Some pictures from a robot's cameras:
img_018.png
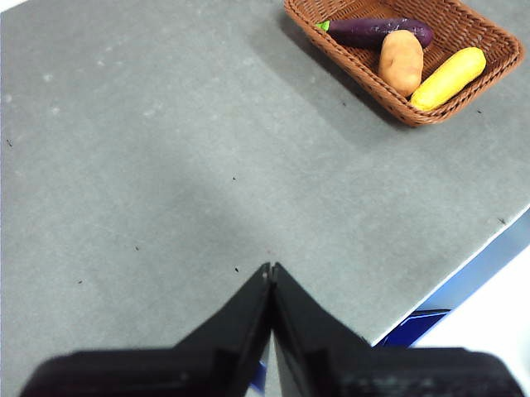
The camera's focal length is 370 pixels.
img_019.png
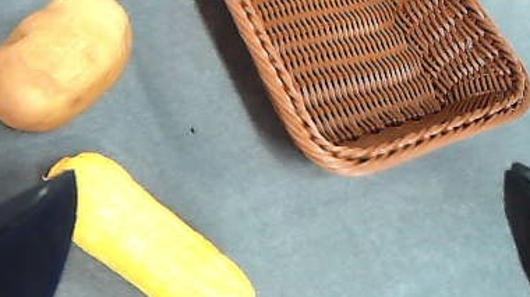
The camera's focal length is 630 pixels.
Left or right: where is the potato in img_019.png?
Left.
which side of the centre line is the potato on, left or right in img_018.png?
Right.
